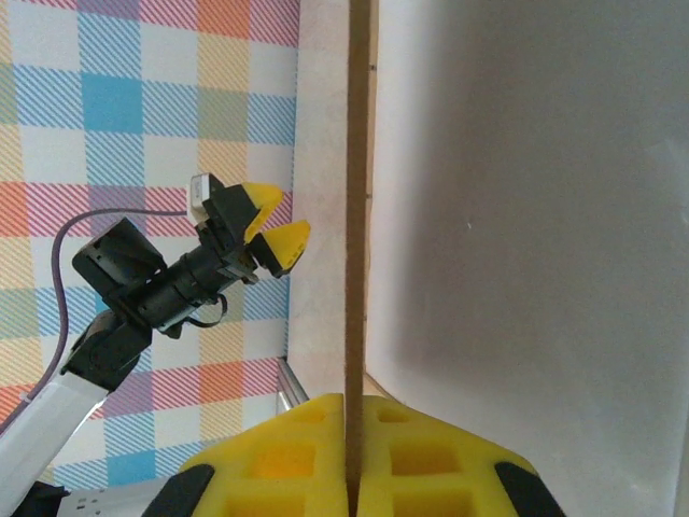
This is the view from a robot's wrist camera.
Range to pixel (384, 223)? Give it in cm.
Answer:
That's 45.0 cm.
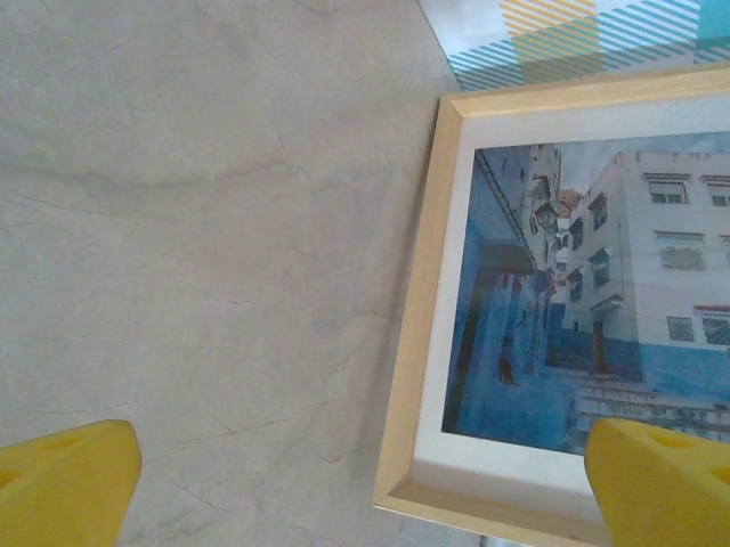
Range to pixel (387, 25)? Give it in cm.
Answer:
That's 42.3 cm.
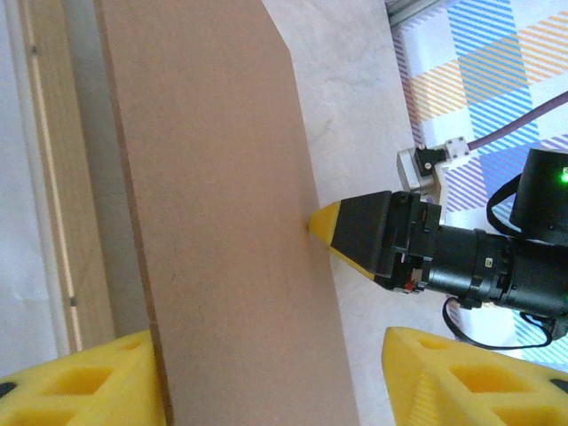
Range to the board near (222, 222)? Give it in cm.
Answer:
That's 13.4 cm.
